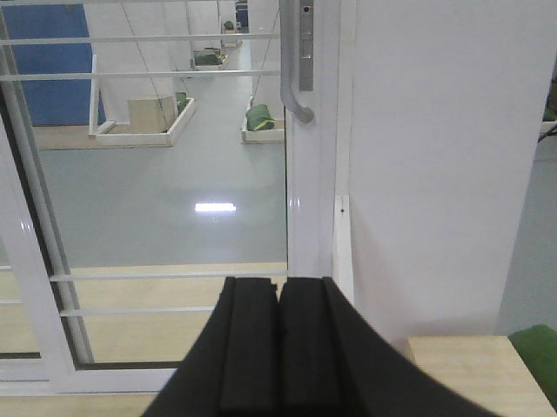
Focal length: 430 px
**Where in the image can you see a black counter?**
I don't see the black counter anywhere in the frame.

**how far away is the surface at (500, 268) from the camera in this shot
Use a full sentence.**
The distance between the lens and the surface at (500, 268) is 108.4 centimetres.

**farther from camera: the surface at (321, 335) than the surface at (321, 252)?**
No

**What depth does the camera see the green cushion seen at (536, 348) at? Use a full sentence.**
The distance between the lens and the green cushion seen at (536, 348) is 131.6 centimetres.

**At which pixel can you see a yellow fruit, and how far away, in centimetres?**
I can't answer that: there isn't a yellow fruit in the photo.

